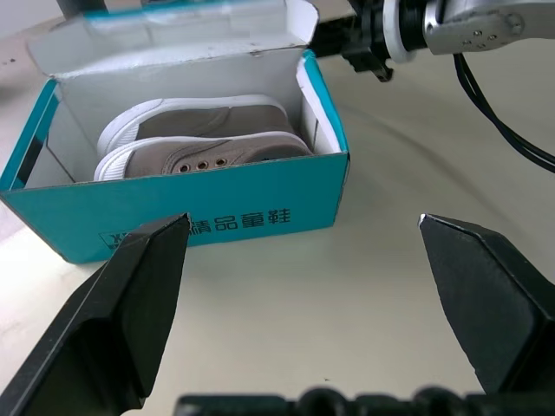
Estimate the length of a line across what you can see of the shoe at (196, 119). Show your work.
True size ~ 13.2 cm
Edges: (102, 132), (283, 108)
Size in pixels = sqrt((283 - 102)**2 + (132 - 108)**2) = 183 px
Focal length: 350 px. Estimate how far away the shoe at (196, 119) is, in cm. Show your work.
Depth = focal length * true size / size in pixels = 350 * 13.2 / 183 = 25.2 cm
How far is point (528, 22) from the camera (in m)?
0.21
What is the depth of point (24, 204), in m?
0.18
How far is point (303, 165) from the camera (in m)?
0.19
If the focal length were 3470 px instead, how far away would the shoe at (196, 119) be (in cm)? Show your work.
Depth = focal length * true size / size in pixels = 3470 * 13.2 / 183 = 250.3 cm
